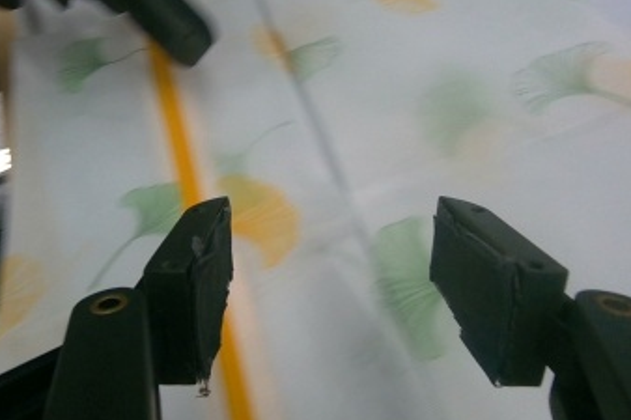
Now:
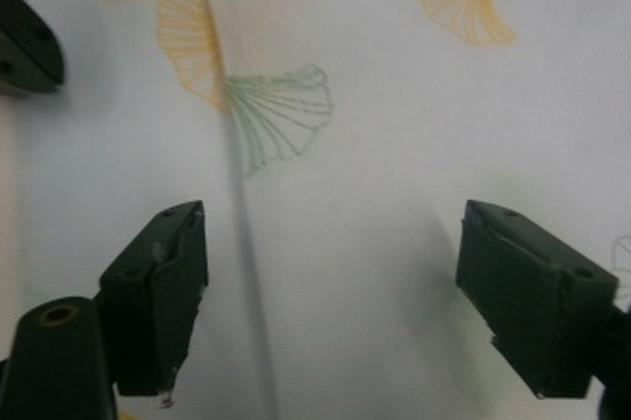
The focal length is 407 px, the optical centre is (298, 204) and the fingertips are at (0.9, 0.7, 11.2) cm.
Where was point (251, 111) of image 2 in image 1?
[303, 64]
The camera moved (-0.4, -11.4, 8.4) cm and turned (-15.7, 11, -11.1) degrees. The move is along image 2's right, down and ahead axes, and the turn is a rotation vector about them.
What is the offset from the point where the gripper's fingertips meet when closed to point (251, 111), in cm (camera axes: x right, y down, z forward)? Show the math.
In image 1: (303, 64)
Lens distortion: small
Without the rotation = (303, 64) rotated by (15.7, -11, 11.1) degrees = (262, -83)
Shift in y = -83 - 111 = -194 px
Pixels from centre = -83 - 204 = -287 px
Depth = (focal length · move down - pixels from centre · move ahead) / shift = (407 · (-11.4) - (-287) · 8.4) / (-194) = (-4639.8 - (-2410.8)) / (-194) = -2229 / (-194) = 11.5 cm
Right of the camera = (x - centre x) · depth / focal length = (251 - 298) · 11.5 / 407 = -1.3 cm
Down from the camera = (y - centre y) · depth / focal length = (111 - 204) · 11.5 / 407 = -2.6 cm
Offset = (right, down, depth) - fingertips = (-1.3, -2.6, 11.5) - (0.9, 0.7, 11.2) = (-2.2, -3.3, 0.3) cm
Would the fingertips close on that exact spot? no
